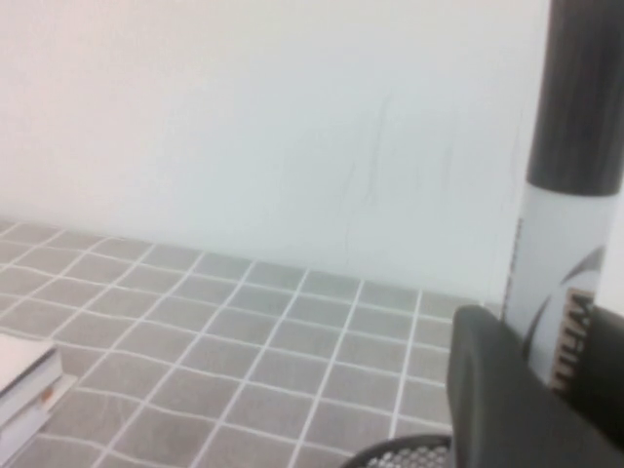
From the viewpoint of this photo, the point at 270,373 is 405 mm away.
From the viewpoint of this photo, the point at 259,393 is 386 mm away.
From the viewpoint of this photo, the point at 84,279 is 520 mm away.
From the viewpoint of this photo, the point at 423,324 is 467 mm away.
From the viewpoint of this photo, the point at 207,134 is 497 mm away.
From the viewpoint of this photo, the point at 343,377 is 404 mm away.
